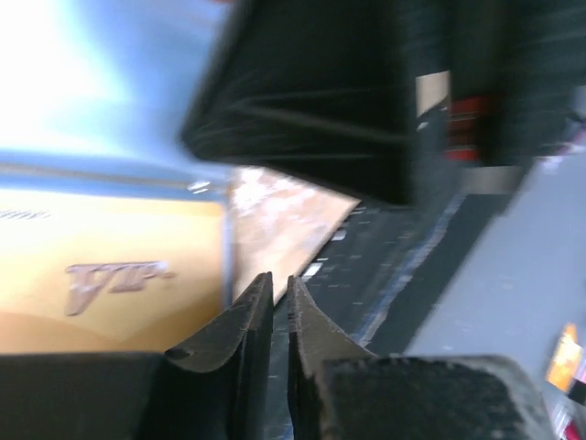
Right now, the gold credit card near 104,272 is 6.5cm from the gripper tips.
